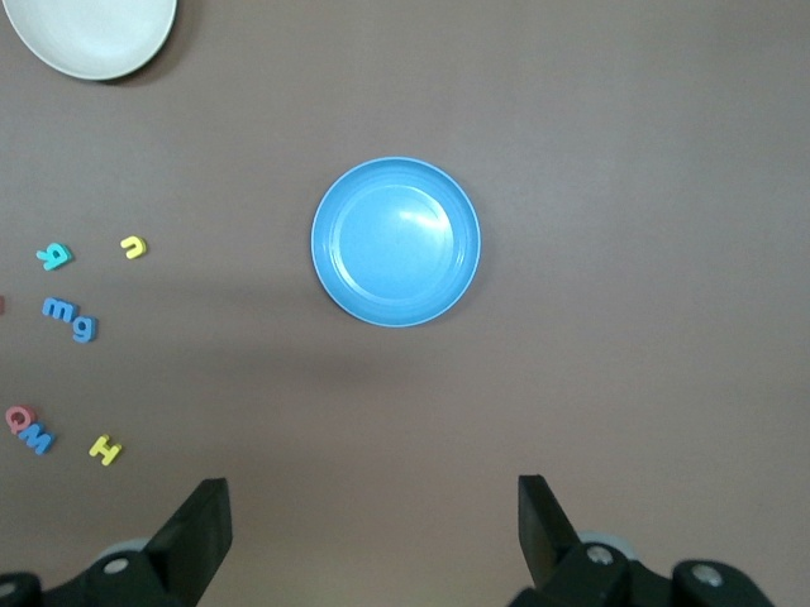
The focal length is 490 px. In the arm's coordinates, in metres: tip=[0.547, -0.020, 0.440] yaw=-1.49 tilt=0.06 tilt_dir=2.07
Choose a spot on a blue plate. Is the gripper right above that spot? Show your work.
Blue plate: pixel (395, 226)
Spot straight below the gripper: (414, 305)
Error right in the picture ≈ -0.021 m
Error up in the picture ≈ 0.094 m
Picture right, in the arm's axes = (cos(yaw), sin(yaw)) = (cos(-1.49), sin(-1.49)) = (0.081, -0.997)
Picture up, in the arm's axes = (-sin(yaw), cos(yaw)) = (0.997, 0.081)
Move = error right × picture right + error up × picture up = -0.021 × (0.081, -0.997) + 0.094 × (0.997, 0.081) = (0.092, 0.029) m
New position = tip + move = (0.547, -0.020) + (0.092, 0.029) = (0.639, 0.009) m
Distance to move = √(0.092² + 0.029²) = 0.096 m
Lined up (within 0.02 m)? 0.096 ≥ 0.02, so no
